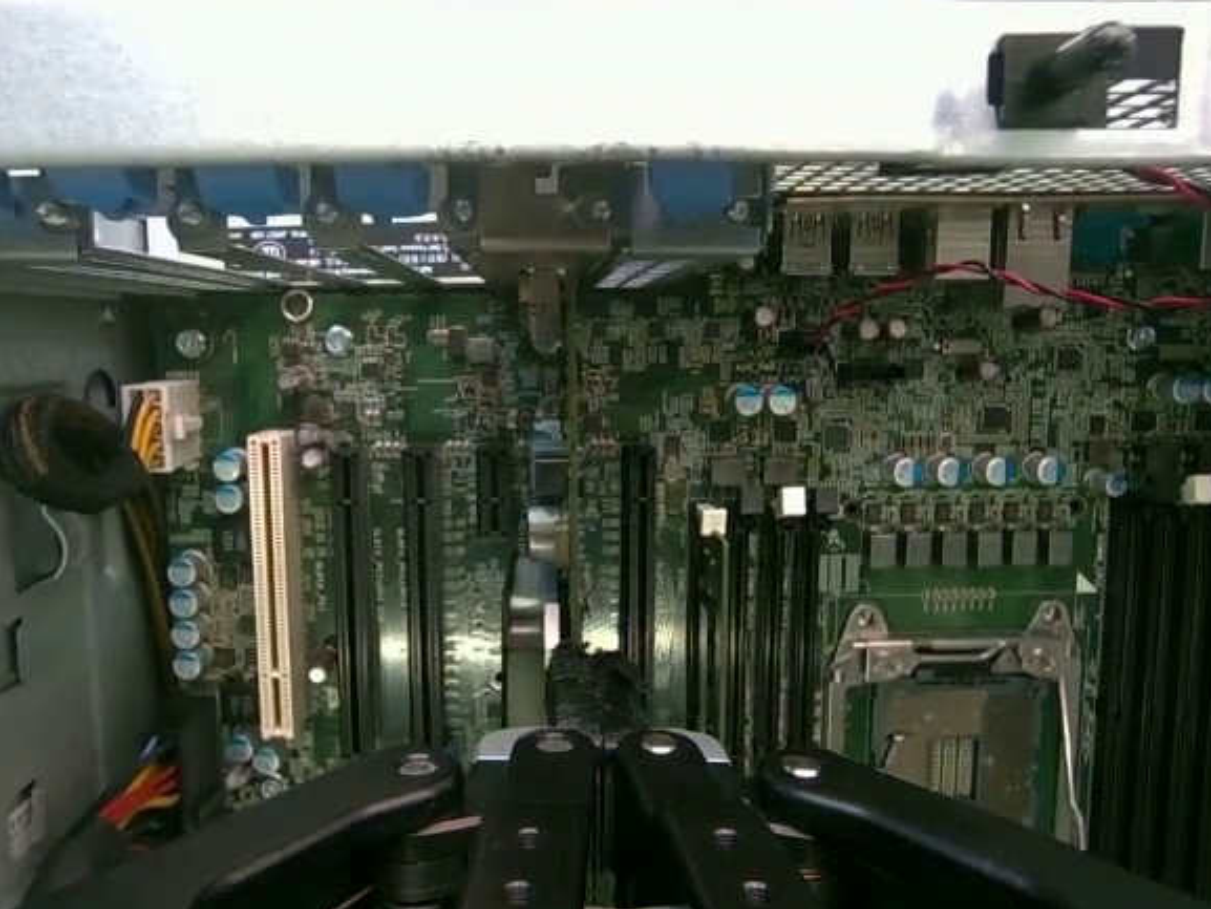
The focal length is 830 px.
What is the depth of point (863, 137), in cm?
8.3
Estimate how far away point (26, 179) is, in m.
0.12
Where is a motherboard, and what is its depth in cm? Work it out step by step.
Pixel: (819, 496)
Opposite edges: (170, 534), (1115, 525)
Apparent size = sqrt((1115 - 170)**2 + (534 - 525)**2) = 945 px
Physical size ~ 27.7 cm
Depth = focal length * physical size / apparent size = 830 * 27.7 / 945 = 24.3 cm
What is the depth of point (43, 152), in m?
0.08
